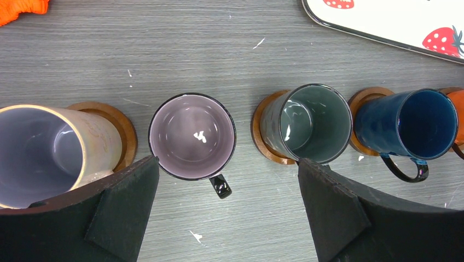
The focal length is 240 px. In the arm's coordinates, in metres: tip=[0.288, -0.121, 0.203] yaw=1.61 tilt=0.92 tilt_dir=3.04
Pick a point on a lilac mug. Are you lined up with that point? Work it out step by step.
Lilac mug: at (192, 135)
Where the gripper would land if lowered vertically: (206, 150)
Gap right in the image ~ -0.019 m
Gap up in the image ~ 0.021 m
Image right, in the arm's axes = (cos(yaw), sin(yaw)) = (cos(1.61), sin(1.61)) = (-0.039, 0.999)
Image up, in the arm's axes = (-sin(yaw), cos(yaw)) = (-0.999, -0.039)
Move = gap right * image right + gap up * image up = -0.019 * (-0.039, 0.999) + 0.021 * (-0.999, -0.039) = (-0.020, -0.020) m
Target = tip + move = (0.288, -0.121) + (-0.020, -0.020) = (0.268, -0.141) m
Distance to move = sqrt((-0.020)**2 + (-0.020)**2) = 0.028 m
Lined up (within 0.02 m)? 0.028 >= 0.02, so no
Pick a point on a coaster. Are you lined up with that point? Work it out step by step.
Coaster: at (97, 108)
Where the gripper would land if lowered vertically: (206, 150)
Gap right in the image ~ -0.139 m
Gap up in the image ~ 0.053 m
Image right, in the arm's axes = (cos(yaw), sin(yaw)) = (cos(1.61), sin(1.61)) = (-0.039, 0.999)
Image up, in the arm's axes = (-sin(yaw), cos(yaw)) = (-0.999, -0.039)
Move = gap right * image right + gap up * image up = -0.139 * (-0.039, 0.999) + 0.053 * (-0.999, -0.039) = (-0.048, -0.141) m
Target = tip + move = (0.288, -0.121) + (-0.048, -0.141) = (0.240, -0.262) m
Distance to move = sqrt((-0.048)**2 + (-0.141)**2) = 0.149 m
Lined up (within 0.02 m)? 0.149 >= 0.02, so no
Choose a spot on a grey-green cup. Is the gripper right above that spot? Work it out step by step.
Grey-green cup: at (306, 119)
Where the gripper would land if lowered vertically: (206, 150)
Gap right in the image ~ 0.145 m
Gap up in the image ~ 0.044 m
Image right, in the arm's axes = (cos(yaw), sin(yaw)) = (cos(1.61), sin(1.61)) = (-0.039, 0.999)
Image up, in the arm's axes = (-sin(yaw), cos(yaw)) = (-0.999, -0.039)
Move = gap right * image right + gap up * image up = 0.145 * (-0.039, 0.999) + 0.044 * (-0.999, -0.039) = (-0.050, 0.143) m
Target = tip + move = (0.288, -0.121) + (-0.050, 0.143) = (0.238, 0.022) m
Distance to move = sqrt((-0.050)**2 + 0.143**2) = 0.151 m
Lined up (within 0.02 m)? 0.151 >= 0.02, so no
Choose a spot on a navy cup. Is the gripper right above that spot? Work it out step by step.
Navy cup: at (405, 121)
Where the gripper would land if lowered vertically: (206, 150)
Gap right in the image ~ 0.297 m
Gap up in the image ~ 0.042 m
Image right, in the arm's axes = (cos(yaw), sin(yaw)) = (cos(1.61), sin(1.61)) = (-0.039, 0.999)
Image up, in the arm's axes = (-sin(yaw), cos(yaw)) = (-0.999, -0.039)
Move = gap right * image right + gap up * image up = 0.297 * (-0.039, 0.999) + 0.042 * (-0.999, -0.039) = (-0.054, 0.295) m
Target = tip + move = (0.288, -0.121) + (-0.054, 0.295) = (0.234, 0.174) m
Distance to move = sqrt((-0.054)**2 + 0.295**2) = 0.300 m
Lined up (within 0.02 m)? 0.300 >= 0.02, so no
